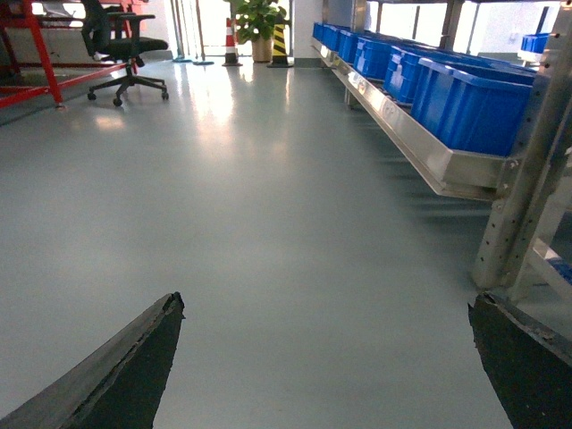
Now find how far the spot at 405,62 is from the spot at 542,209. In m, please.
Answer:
0.702 m.
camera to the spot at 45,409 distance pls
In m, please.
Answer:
0.060 m.
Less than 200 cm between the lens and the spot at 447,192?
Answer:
Yes.
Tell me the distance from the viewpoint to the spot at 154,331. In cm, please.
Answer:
8.1 cm.
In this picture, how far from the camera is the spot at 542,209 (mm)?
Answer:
748 mm.
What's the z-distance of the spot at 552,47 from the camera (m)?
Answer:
0.654 m.
